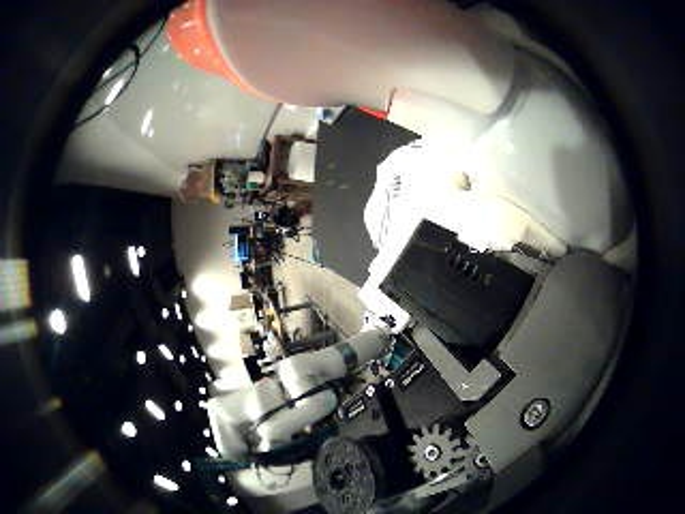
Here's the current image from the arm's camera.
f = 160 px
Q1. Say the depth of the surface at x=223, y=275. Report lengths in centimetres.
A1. 501.6 centimetres.

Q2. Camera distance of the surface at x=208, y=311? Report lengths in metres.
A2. It's 4.791 metres away.

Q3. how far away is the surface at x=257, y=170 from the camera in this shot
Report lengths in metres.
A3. That's 1.327 metres.

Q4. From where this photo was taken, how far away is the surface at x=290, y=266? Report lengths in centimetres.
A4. Estimated at 372.5 centimetres.

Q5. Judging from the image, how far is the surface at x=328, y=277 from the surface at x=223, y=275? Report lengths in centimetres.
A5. Roughly 491.1 centimetres in a straight line.

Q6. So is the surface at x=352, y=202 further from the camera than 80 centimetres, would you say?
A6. no

